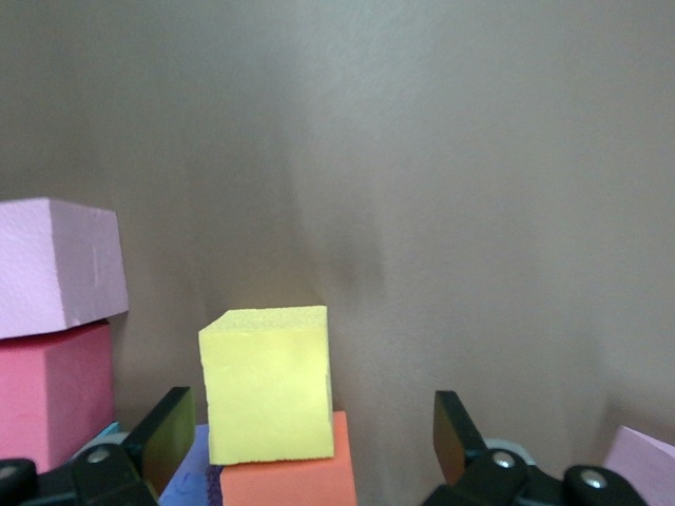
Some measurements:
- If the yellow block at x=266, y=366 tows the pink block at x=55, y=374 behind it, which way is the pair heading in the image, right or left?
(A) left (B) right
- (B)
- With image x growing to the right, if the target is the pink block at x=55, y=374 and the gripper is at the red block at x=322, y=482, is the error (target x minus gripper x) negative or positive?
(A) negative (B) positive
- (A)
- Which is safer from a crop that removes the bottom part of the photo, the pink block at x=55, y=374 or the red block at x=322, y=482?
(A) the pink block (B) the red block
- (A)
